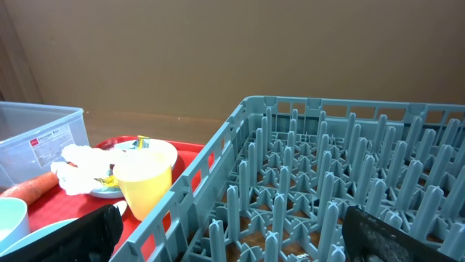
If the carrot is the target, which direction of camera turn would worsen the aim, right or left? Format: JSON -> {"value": "right"}
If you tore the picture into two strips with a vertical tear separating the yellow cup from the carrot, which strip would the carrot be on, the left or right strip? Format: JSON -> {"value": "left"}
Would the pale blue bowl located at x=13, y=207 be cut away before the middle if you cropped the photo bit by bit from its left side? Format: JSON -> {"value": "yes"}
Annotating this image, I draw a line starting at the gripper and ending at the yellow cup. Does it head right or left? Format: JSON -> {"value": "left"}
